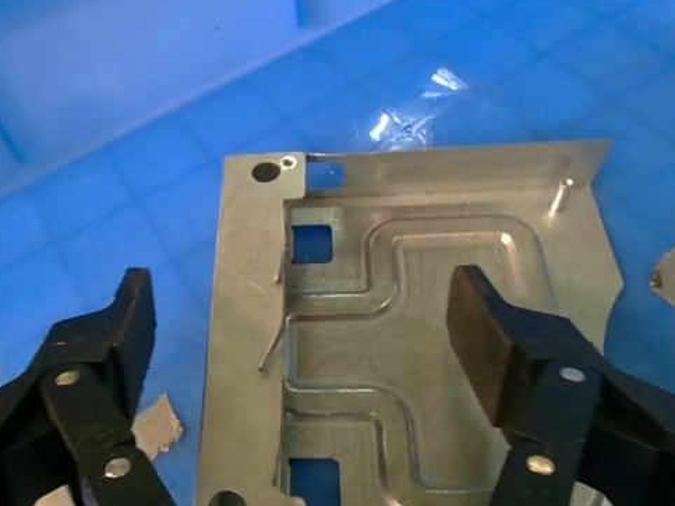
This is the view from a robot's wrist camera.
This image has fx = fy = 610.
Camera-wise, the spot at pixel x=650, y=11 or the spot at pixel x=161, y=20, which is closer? I'd say the spot at pixel x=161, y=20.
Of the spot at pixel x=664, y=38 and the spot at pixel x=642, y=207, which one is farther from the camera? The spot at pixel x=664, y=38, it's more distant.
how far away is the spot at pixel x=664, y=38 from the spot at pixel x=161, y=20 They're about 24.7 cm apart.
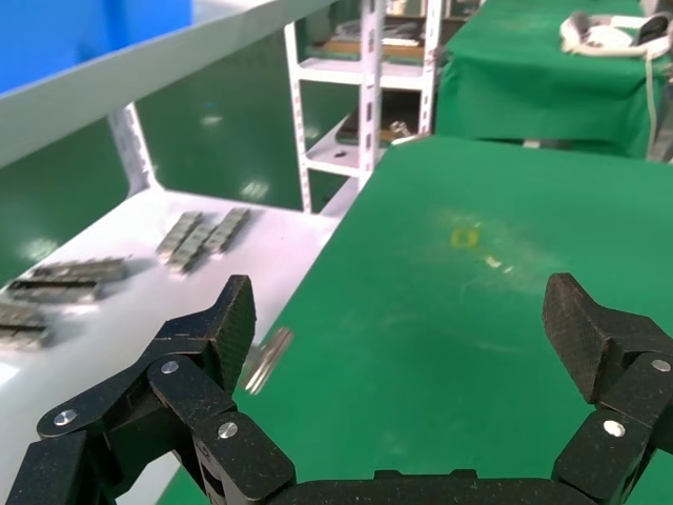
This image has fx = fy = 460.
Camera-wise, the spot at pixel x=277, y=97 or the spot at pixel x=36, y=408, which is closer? I'd say the spot at pixel x=36, y=408.
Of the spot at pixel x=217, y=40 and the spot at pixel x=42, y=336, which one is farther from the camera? The spot at pixel x=42, y=336, it's more distant.
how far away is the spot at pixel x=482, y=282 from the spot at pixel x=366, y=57 They're about 34.0 cm apart.
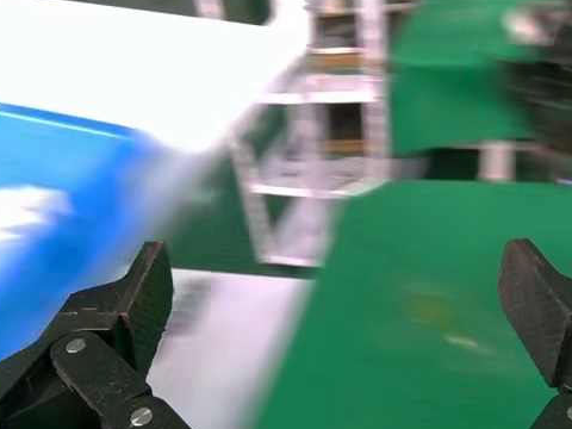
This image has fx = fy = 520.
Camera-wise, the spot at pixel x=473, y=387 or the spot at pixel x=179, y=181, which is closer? I'd say the spot at pixel x=179, y=181.
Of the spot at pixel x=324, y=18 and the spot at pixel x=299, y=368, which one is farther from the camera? The spot at pixel x=324, y=18, it's more distant.
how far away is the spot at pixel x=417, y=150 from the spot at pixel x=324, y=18 They're about 79.8 cm apart.
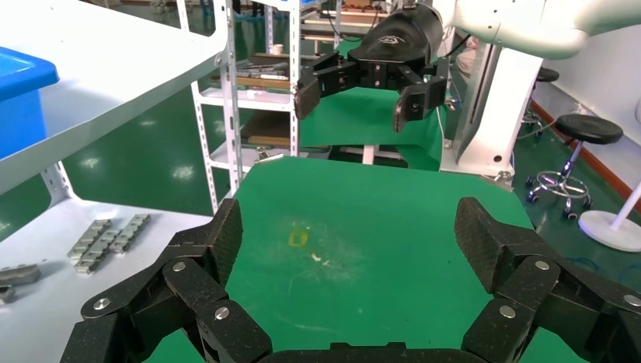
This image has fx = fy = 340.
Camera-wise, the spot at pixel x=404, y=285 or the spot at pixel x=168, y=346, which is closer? I'd say the spot at pixel x=168, y=346.
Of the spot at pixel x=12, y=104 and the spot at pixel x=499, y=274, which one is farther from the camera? The spot at pixel x=12, y=104, it's more distant.
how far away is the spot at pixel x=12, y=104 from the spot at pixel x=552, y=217 They're about 246.8 cm apart.
